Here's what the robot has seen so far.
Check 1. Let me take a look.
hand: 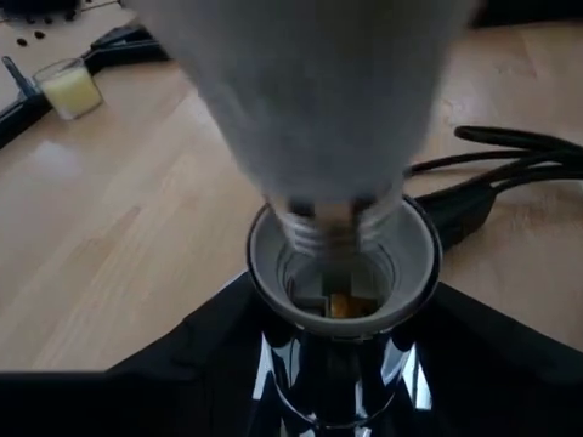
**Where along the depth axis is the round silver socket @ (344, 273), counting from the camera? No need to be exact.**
8cm

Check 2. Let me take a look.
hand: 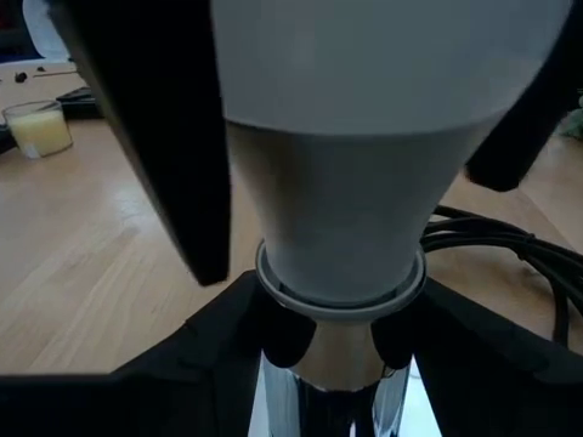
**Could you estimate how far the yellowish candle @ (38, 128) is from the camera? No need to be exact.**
36cm

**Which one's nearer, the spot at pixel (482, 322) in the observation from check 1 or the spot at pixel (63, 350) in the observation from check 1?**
the spot at pixel (482, 322) in the observation from check 1

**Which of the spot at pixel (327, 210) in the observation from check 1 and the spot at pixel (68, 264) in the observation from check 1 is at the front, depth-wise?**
the spot at pixel (327, 210) in the observation from check 1

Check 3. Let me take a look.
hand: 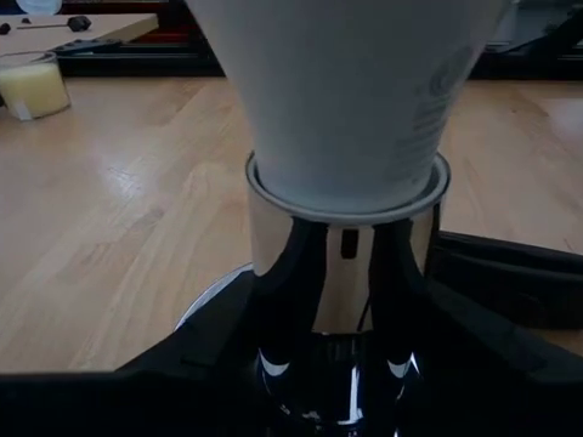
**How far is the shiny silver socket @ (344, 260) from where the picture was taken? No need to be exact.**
8cm

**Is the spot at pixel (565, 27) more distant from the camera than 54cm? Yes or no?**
no

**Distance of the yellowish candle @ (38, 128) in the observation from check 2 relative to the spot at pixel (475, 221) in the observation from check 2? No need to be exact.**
37cm

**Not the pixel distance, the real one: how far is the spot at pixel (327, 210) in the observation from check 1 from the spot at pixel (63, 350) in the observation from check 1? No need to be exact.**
19cm

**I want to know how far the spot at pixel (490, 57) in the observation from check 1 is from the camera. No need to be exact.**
33cm

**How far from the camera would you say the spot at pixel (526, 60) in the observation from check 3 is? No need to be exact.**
38cm

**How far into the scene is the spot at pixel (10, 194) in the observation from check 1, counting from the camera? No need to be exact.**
32cm

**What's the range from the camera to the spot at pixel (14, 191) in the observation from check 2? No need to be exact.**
32cm

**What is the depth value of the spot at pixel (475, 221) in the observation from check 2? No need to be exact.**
21cm

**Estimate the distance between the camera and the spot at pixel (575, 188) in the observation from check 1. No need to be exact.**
20cm

